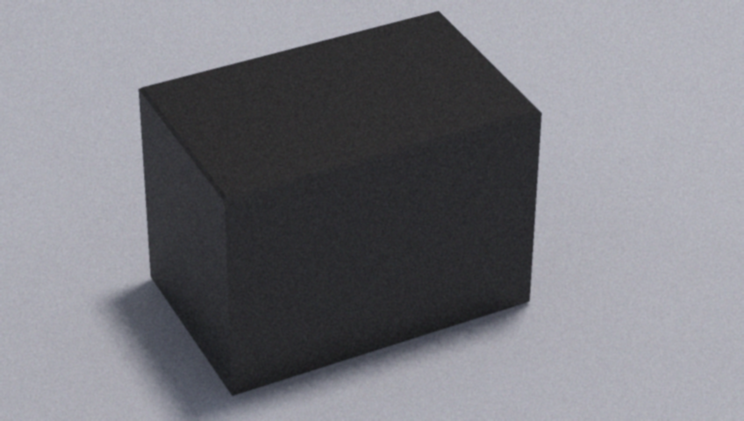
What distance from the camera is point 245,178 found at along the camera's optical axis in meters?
0.478

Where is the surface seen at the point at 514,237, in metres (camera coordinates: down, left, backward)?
(0.006, -0.033, -0.519)

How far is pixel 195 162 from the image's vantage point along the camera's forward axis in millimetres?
484

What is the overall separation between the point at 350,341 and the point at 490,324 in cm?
3.6

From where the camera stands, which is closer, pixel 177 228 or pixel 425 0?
pixel 177 228

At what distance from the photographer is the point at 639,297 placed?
21.12 inches

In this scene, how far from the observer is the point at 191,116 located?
498 mm

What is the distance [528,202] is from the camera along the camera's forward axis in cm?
51.5

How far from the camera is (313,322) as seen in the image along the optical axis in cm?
50.4

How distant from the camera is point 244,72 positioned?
512mm

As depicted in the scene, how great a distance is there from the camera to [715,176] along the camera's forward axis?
22.73 inches

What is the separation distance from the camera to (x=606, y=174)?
57.8 cm

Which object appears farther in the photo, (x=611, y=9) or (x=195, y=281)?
(x=611, y=9)

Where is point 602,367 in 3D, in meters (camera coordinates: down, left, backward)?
(0.036, -0.053, -0.515)

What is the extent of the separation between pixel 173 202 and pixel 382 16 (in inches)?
5.99

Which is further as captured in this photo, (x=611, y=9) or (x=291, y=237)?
(x=611, y=9)

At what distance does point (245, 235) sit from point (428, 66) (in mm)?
66

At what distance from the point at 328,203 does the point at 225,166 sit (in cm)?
2.4

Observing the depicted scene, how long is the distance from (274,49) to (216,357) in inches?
5.57

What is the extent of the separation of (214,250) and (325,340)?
3.8 centimetres

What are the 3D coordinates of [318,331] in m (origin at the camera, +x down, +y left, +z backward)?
(0.028, 0.012, -0.506)
